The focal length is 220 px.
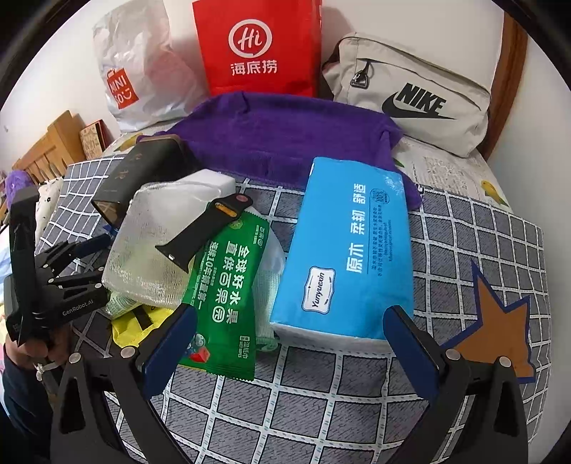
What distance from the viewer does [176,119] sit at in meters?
0.39

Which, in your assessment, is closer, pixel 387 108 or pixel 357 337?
pixel 357 337

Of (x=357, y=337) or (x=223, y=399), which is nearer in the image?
(x=357, y=337)

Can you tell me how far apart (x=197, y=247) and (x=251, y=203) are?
0.07m

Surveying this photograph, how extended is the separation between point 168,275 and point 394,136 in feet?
1.07

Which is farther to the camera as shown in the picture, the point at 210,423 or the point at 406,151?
the point at 406,151

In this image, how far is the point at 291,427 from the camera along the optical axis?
0.397 feet

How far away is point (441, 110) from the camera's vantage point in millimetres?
267

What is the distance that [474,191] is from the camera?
256 mm

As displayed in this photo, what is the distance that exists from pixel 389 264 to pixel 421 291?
8.5 centimetres

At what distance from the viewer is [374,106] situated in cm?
31.1

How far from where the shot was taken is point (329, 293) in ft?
0.40

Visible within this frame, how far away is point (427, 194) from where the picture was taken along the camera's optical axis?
0.769 feet

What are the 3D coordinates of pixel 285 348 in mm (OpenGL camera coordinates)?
(-4, -81, -154)

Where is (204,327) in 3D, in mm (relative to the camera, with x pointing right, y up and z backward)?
(-50, -49, -115)

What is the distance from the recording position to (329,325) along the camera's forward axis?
0.372 feet

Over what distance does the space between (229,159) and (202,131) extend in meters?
0.14

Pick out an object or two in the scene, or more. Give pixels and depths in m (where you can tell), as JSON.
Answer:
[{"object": "green wet-wipe pack", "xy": [228, 293], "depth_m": 0.130}, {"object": "red paper bag", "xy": [257, 46]}, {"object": "beige Nike pouch", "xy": [410, 93], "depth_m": 0.270}, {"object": "purple towel", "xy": [286, 139], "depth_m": 0.301}, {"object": "white mesh bag", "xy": [156, 240]}, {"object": "blue tissue pack", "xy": [343, 250], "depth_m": 0.137}]
